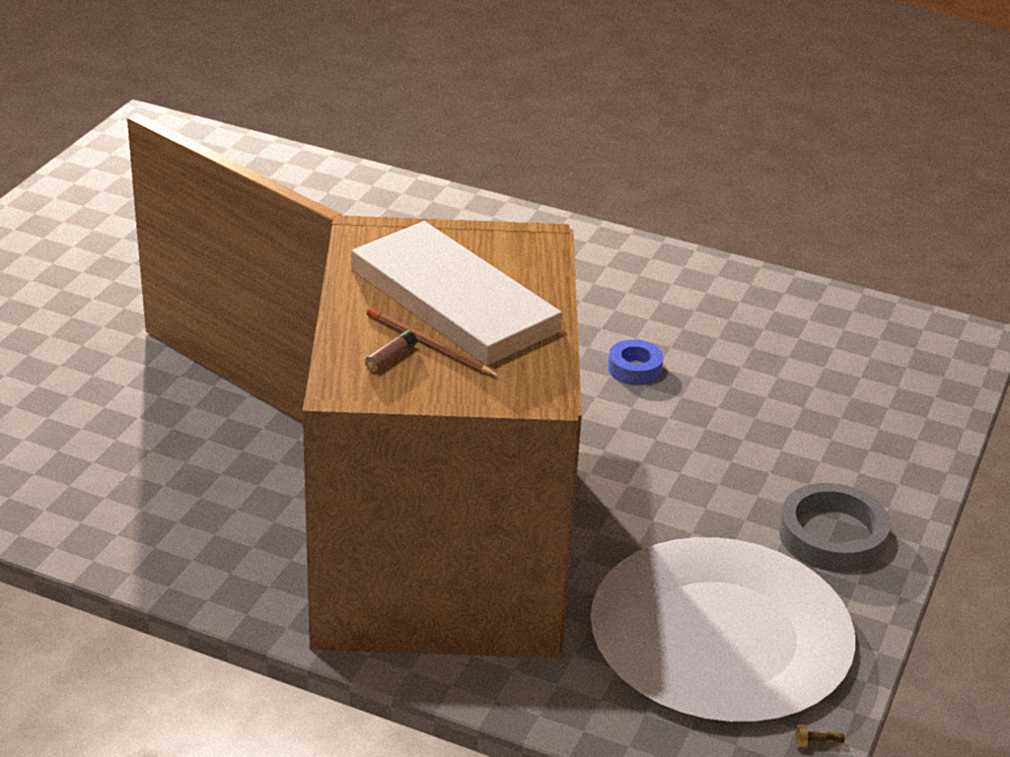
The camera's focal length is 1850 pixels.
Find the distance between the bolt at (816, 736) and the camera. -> 5.0 feet
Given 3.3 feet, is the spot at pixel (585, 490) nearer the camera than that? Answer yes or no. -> no
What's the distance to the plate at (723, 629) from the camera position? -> 5.4 feet
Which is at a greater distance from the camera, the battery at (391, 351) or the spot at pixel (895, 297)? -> the spot at pixel (895, 297)
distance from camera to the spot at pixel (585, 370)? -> 6.4 feet
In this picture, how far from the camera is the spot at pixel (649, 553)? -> 5.6 feet
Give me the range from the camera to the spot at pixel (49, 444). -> 6.0 feet
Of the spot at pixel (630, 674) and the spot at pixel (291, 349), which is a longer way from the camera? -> the spot at pixel (291, 349)
